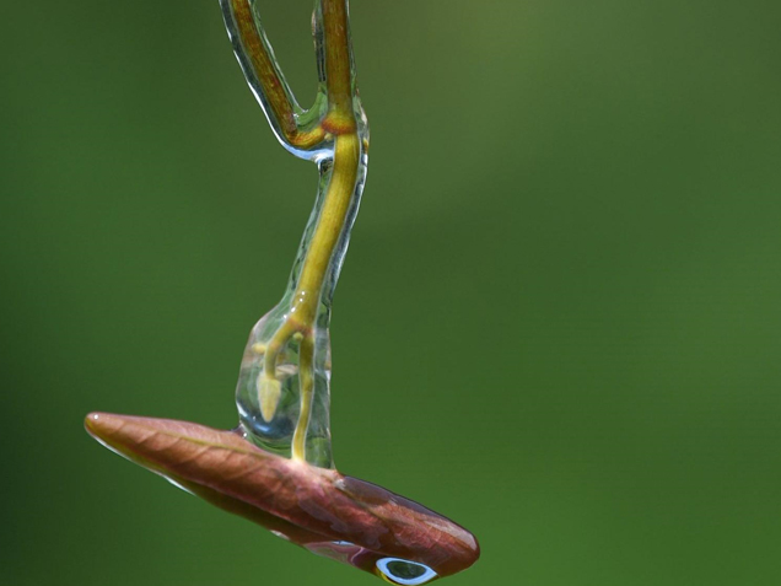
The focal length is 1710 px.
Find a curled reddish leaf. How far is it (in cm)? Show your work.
Pixel: (295, 498)
Opposite edges: (85, 420), (468, 564)
Size in pixels = √((468 − 85)² + (564 − 420)²) = 409 px
Actual size ≈ 3.4 cm
Depth = focal length × actual size / size in pixels = 1710 × 3.4 / 409 = 14.2 cm
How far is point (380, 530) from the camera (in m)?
0.142
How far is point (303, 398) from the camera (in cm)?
14.8
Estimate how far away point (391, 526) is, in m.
0.142
